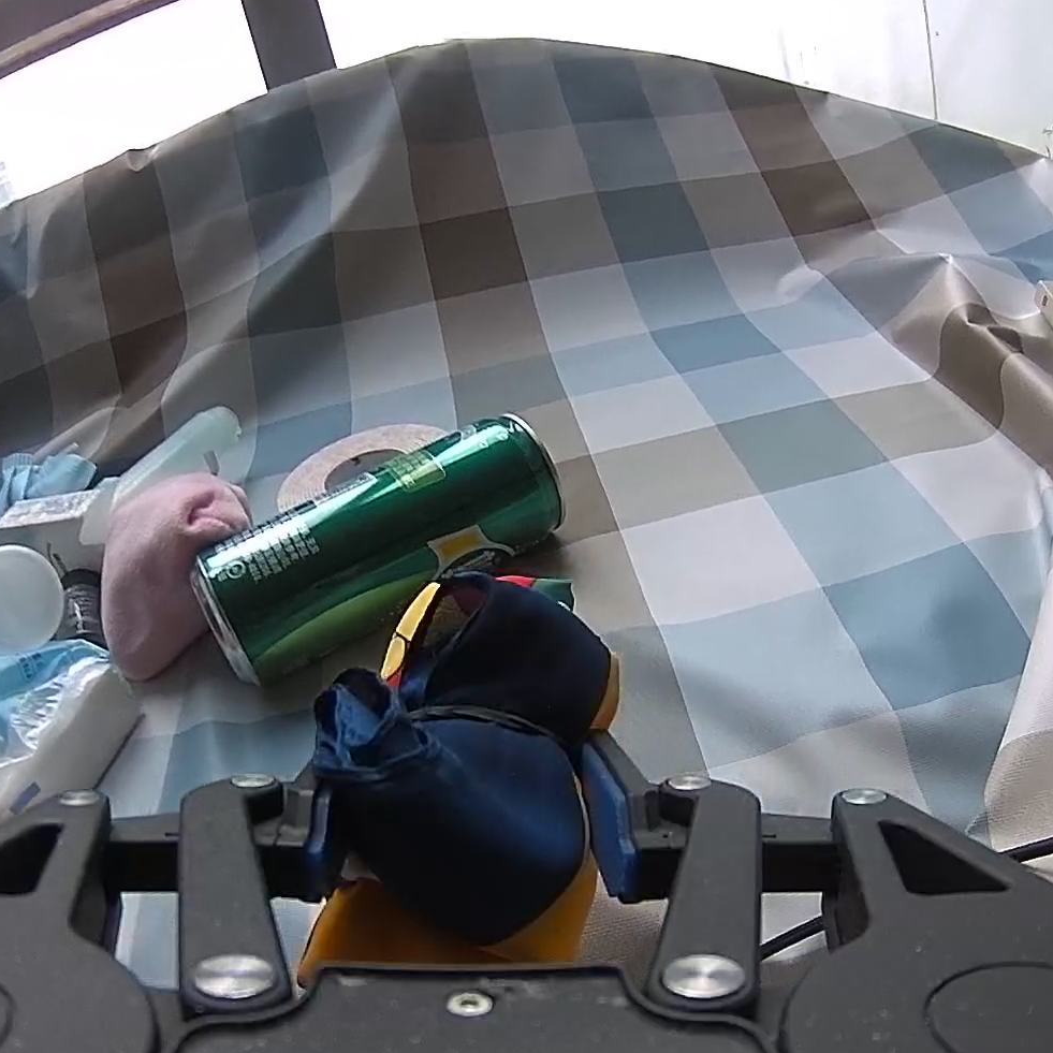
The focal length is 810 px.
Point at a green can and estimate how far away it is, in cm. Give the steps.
Pixel: (336, 568)
Edge pixels: (212, 628), (551, 463)
Span in pixels = sqrt((551 - 212)^2 + (628 - 463)^2) = 377 px
True span: about 14.0 cm
Depth = focal length * true span / span in pixels = 810 * 14.0 / 377 = 30.1 cm
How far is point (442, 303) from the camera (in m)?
0.50
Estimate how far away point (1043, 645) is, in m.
0.20
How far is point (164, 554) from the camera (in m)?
0.30
